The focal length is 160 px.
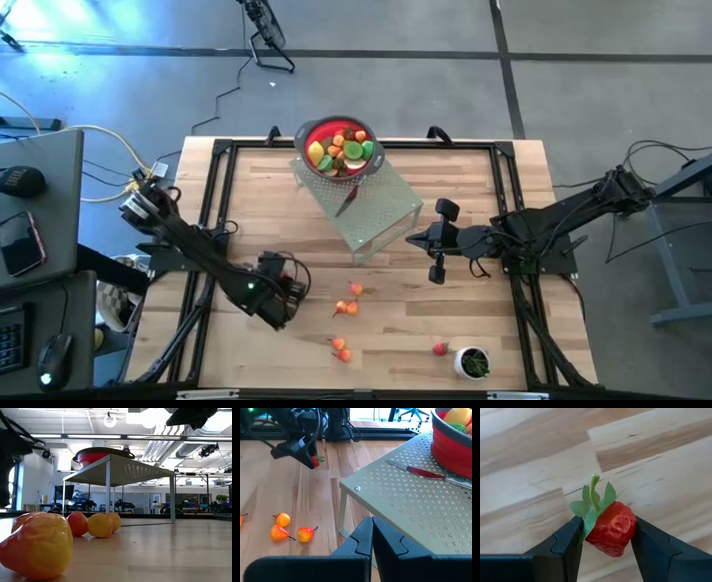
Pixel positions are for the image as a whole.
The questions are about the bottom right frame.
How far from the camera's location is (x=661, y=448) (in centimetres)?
15.3

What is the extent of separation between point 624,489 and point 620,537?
0.230ft

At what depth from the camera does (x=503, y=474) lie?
5.44 inches

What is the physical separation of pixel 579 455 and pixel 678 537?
120mm

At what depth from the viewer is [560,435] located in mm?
146

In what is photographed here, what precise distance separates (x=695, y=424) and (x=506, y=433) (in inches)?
7.22

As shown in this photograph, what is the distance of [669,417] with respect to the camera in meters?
0.16

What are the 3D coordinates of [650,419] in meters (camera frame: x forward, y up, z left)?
(0.155, 0.074, -0.053)

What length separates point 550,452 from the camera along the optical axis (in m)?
0.14

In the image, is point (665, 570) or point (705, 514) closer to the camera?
point (665, 570)

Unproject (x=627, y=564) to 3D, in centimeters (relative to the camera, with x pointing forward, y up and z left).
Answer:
(14.1, -6.3, -2.8)

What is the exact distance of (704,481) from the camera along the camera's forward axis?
0.506ft

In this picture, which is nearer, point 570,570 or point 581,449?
point 570,570

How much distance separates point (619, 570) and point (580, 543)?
0.242ft

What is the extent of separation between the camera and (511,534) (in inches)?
5.30

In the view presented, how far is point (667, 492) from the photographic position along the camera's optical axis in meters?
0.15

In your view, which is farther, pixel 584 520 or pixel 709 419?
pixel 709 419
